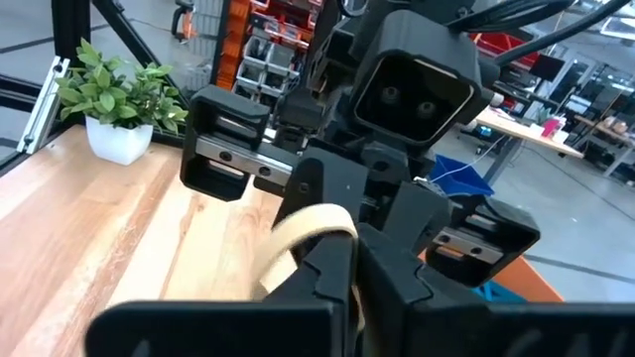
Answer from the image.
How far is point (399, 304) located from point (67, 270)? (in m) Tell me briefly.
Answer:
The direct distance between point (399, 304) and point (67, 270) works out to 0.376 m.
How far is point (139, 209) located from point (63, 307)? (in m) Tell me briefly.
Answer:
The direct distance between point (139, 209) and point (63, 307) works out to 0.149 m.
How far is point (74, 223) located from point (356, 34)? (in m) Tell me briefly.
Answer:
The direct distance between point (74, 223) and point (356, 34) works out to 0.372 m.
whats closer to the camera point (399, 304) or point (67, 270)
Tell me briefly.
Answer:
Depth-wise, of point (399, 304) and point (67, 270), the nearer is point (399, 304).
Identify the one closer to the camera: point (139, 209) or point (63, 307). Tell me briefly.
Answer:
The nearer to the camera, of point (139, 209) and point (63, 307), is point (63, 307).
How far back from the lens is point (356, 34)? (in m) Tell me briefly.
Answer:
Point (356, 34) is at a depth of 0.213 m.
